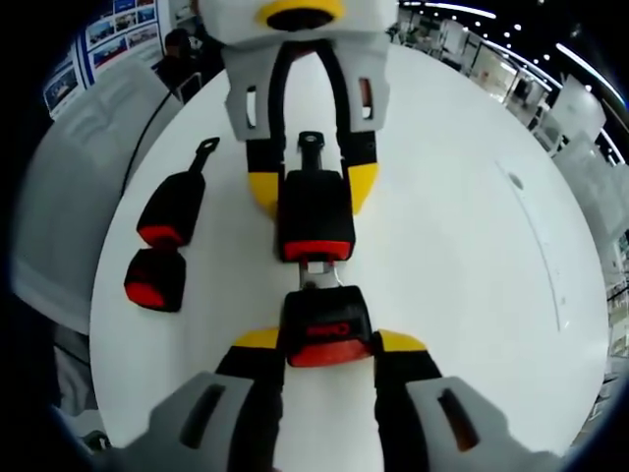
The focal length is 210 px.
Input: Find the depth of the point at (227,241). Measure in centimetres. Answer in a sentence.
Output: The distance from the camera to the point at (227,241) is 15.7 centimetres.
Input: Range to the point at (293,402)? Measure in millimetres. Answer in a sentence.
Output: The distance from the camera to the point at (293,402) is 105 millimetres.
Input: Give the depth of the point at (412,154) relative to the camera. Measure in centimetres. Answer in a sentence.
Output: The point at (412,154) appears at a camera distance of 21.8 centimetres.
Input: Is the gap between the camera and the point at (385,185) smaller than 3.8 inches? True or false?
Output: false
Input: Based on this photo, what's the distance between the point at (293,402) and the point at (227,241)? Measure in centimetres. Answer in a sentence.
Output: The real-world distance between the point at (293,402) and the point at (227,241) is approximately 13.0 centimetres.
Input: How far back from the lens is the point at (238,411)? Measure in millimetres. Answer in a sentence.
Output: From where the picture was taken, the point at (238,411) is about 42 millimetres away.
